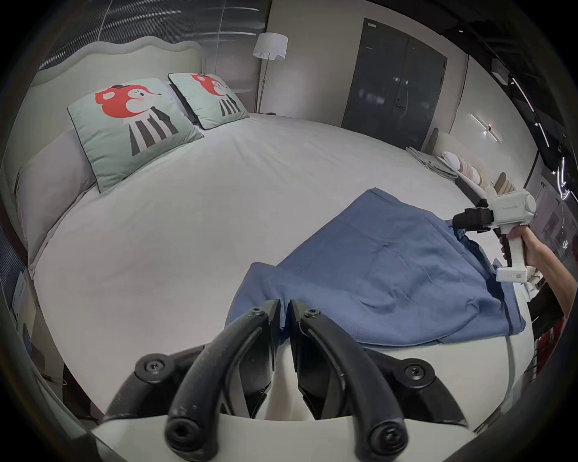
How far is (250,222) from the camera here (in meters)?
0.245

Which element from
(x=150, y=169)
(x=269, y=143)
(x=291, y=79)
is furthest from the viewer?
(x=291, y=79)

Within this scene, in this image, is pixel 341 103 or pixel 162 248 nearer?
pixel 162 248

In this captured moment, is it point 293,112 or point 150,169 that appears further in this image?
point 293,112

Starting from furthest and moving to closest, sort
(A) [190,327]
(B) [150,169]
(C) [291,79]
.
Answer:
(C) [291,79] → (B) [150,169] → (A) [190,327]

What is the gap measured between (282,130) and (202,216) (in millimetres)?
622

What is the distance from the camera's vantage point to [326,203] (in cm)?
30.4

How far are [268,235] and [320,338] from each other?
0.176m

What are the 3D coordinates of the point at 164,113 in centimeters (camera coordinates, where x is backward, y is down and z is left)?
(-36.0, -37.3, 39.7)

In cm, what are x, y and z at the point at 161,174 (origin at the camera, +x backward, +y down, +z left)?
(-31.7, -13.2, 30.2)

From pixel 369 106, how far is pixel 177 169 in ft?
9.116

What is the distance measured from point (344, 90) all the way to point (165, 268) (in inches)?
112.68

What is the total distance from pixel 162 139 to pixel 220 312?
0.511 metres

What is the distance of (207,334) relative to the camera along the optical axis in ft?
0.431

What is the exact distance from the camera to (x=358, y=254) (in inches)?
8.65

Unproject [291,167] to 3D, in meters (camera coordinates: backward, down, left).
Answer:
(-0.393, -0.152, -0.005)

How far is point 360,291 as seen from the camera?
17.8 centimetres

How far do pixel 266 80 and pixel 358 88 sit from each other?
137.6 centimetres

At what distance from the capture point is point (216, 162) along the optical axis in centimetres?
37.5

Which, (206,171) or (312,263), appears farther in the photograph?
(206,171)

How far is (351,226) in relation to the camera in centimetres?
26.6

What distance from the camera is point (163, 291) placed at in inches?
5.87

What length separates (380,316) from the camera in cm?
15.5
